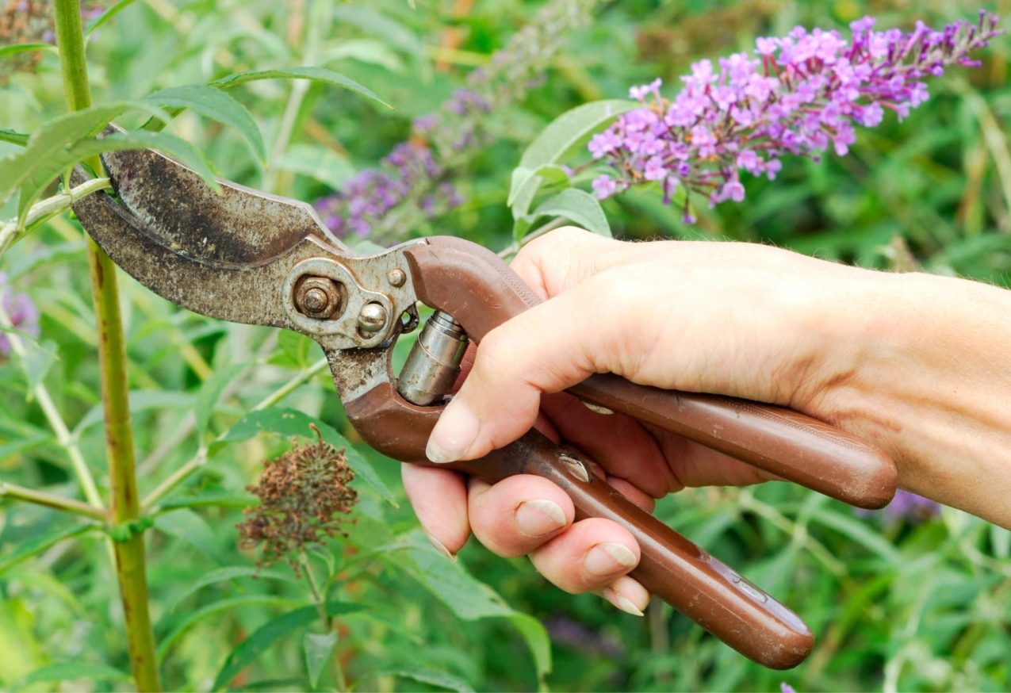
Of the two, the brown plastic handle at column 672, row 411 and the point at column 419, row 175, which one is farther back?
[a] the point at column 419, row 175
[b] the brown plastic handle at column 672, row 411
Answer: [a] the point at column 419, row 175
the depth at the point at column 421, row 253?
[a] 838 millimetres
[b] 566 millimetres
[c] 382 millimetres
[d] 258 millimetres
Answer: [c] 382 millimetres
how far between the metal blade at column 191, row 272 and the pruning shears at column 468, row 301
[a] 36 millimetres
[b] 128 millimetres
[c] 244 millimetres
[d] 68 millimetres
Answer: [d] 68 millimetres
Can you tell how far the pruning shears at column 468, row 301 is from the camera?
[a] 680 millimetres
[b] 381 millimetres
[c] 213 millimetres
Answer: [b] 381 millimetres
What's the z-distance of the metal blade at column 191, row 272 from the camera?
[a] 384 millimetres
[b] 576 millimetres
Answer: [a] 384 millimetres
